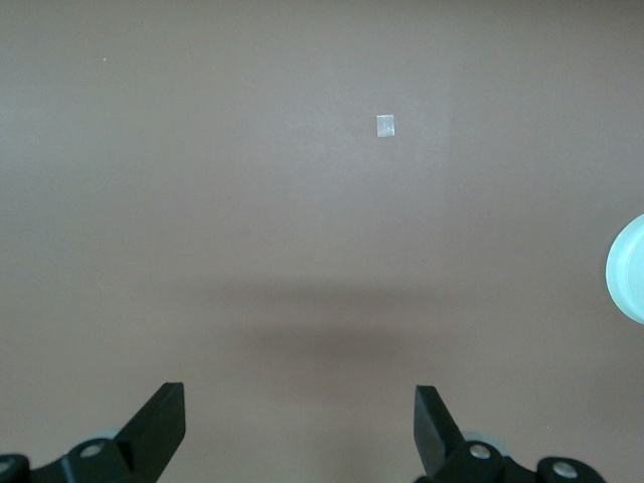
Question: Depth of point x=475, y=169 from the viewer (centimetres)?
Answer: It's 55.4 centimetres away.

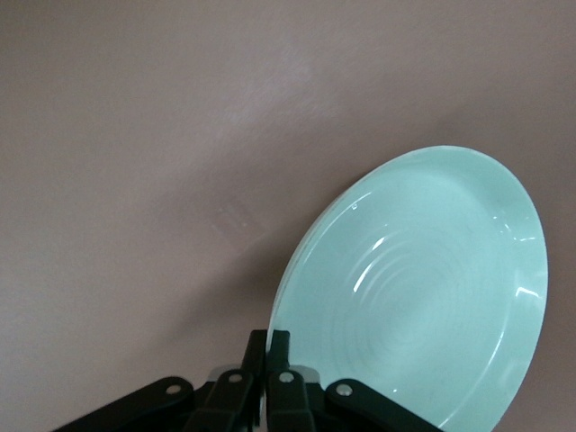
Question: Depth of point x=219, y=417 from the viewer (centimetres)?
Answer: It's 9.0 centimetres away.

